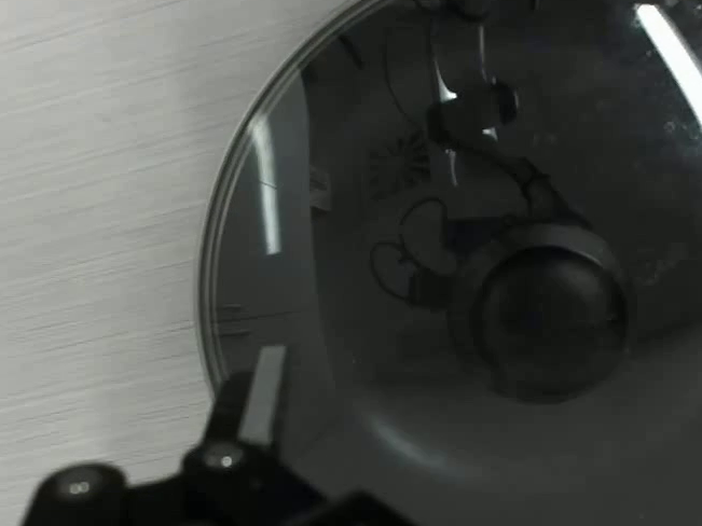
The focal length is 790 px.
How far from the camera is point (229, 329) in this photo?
12.51 inches

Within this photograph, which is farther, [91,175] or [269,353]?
[91,175]

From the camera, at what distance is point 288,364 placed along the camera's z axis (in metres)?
0.147

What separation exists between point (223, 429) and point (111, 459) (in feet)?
1.111

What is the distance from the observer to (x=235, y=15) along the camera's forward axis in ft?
1.307

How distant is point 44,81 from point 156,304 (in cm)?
12.9

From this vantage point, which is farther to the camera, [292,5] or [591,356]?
[292,5]

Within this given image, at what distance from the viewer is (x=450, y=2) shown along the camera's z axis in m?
0.283

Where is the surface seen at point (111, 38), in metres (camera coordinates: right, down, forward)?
(-0.122, -0.114, 0.409)

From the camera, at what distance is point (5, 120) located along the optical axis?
422mm

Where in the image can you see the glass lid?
[685, 221]

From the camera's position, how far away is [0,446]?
0.444 metres

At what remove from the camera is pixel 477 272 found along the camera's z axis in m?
0.236

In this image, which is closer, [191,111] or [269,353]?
[269,353]

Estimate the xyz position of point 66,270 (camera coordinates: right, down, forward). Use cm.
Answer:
(-15.2, 0.4, 42.7)

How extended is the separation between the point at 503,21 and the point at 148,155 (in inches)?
8.17

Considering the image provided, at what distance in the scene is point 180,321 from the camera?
1.378 ft

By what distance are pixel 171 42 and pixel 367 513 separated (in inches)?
13.86
